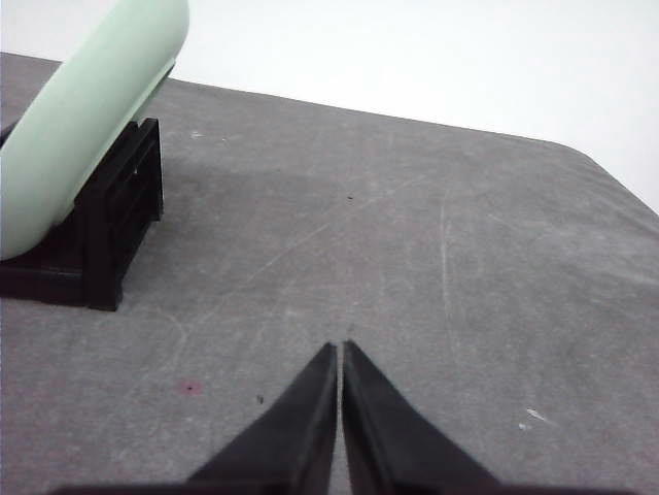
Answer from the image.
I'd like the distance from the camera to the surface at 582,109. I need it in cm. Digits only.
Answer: 68.6
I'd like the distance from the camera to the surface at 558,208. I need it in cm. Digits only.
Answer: 52.0
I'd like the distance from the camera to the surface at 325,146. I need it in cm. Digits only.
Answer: 55.8
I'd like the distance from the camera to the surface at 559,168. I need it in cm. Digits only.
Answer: 64.1
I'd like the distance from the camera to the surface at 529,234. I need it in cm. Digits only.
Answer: 45.7
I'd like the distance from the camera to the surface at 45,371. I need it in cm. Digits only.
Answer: 23.7
